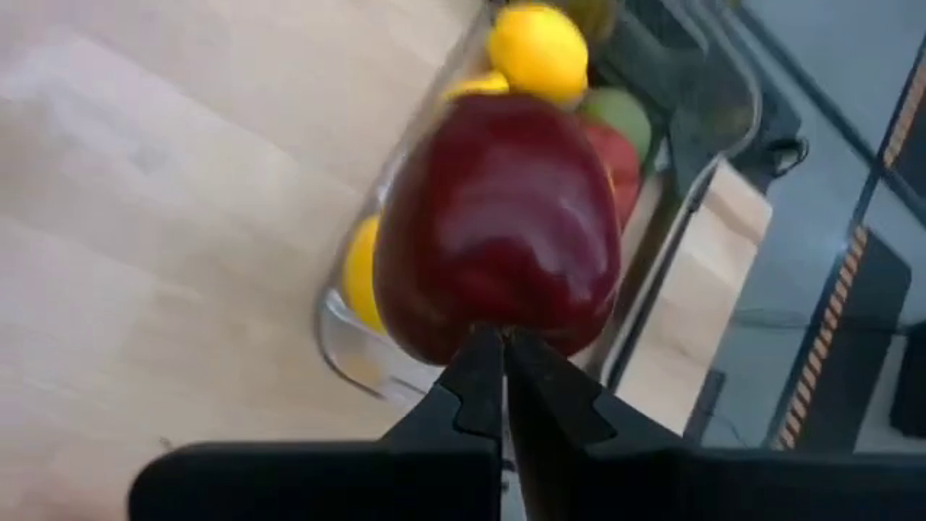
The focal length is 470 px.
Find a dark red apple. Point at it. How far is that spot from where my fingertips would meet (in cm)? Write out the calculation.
Where the fingertips would meet: pixel (514, 342), depth ≈ 10.9 cm
Dark red apple: pixel (498, 225), depth ≈ 11.0 cm
Forward = object depth − fingertip depth = 11.0 − 10.9 = 0.1 cm
Right of the fingertips ≈ -0.4 cm
Down from the fingertips ≈ -2.7 cm
Total distance = √(forward² + right² + down²) = √(0.1² + (-0.4)² + (-2.7)²) = 2.7 cm
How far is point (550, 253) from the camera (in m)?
0.109
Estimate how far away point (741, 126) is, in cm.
29.1
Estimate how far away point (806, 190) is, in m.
1.787
